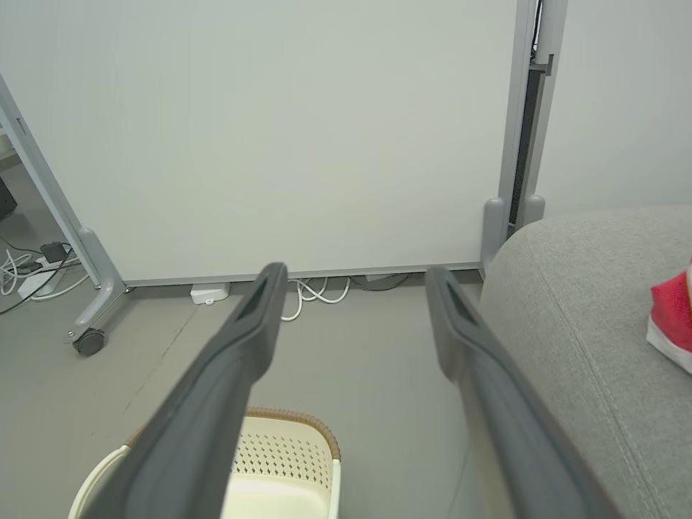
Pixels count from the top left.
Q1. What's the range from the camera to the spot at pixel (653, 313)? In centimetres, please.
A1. Approx. 24.6 cm

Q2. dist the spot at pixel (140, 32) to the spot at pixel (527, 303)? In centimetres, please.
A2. Approx. 74.4 cm

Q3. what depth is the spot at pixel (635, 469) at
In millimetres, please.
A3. Approx. 200 mm

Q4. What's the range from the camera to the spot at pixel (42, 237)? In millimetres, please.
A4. Approx. 1526 mm

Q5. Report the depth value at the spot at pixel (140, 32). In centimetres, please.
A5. Approx. 60.5 cm

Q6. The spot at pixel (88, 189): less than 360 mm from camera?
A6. Nope

